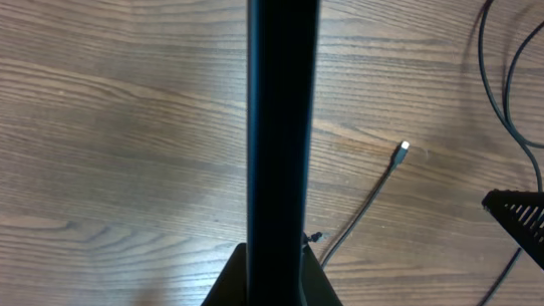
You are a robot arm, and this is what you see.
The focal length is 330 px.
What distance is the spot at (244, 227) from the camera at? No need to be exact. Estimated at 39 cm.
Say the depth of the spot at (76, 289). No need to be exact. About 37 cm from the camera.
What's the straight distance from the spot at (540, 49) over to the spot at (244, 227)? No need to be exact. Looks like 43 cm.
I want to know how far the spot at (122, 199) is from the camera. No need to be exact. The depth is 36 cm.
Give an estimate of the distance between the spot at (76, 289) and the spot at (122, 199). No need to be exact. Estimated: 12 cm.
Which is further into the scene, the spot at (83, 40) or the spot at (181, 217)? Looks like the spot at (181, 217).
